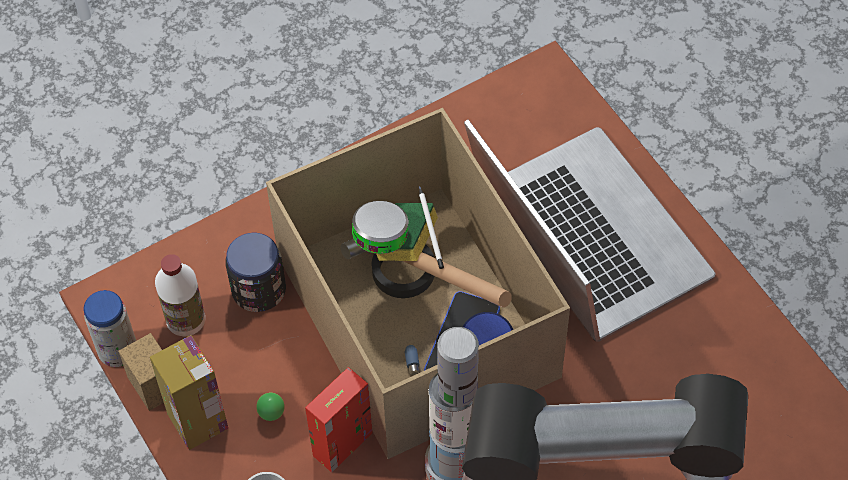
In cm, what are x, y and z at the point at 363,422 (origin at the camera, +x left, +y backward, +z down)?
(9.0, -258.0, 27.1)

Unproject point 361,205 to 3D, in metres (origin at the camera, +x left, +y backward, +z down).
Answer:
(0.100, -2.790, -0.055)

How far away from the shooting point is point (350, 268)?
279.0 centimetres

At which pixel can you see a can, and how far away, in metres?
(457,366), 2.222 metres

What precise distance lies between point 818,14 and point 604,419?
232.8cm

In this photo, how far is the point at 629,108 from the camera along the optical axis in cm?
387.5

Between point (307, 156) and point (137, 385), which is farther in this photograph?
point (307, 156)

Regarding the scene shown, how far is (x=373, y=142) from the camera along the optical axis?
266.1 cm

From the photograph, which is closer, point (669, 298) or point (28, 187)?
point (669, 298)

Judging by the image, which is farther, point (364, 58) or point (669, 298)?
point (364, 58)

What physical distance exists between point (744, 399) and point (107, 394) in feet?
6.097

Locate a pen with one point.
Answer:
(431, 230)

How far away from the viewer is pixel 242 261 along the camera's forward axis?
8.770ft

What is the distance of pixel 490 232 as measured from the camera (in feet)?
8.866

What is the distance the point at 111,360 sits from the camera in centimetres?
268.0

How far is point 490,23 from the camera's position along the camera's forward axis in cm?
400.6

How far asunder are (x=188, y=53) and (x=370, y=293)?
4.552 feet

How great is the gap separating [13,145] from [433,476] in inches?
66.89

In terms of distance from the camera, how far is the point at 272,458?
2.620 m
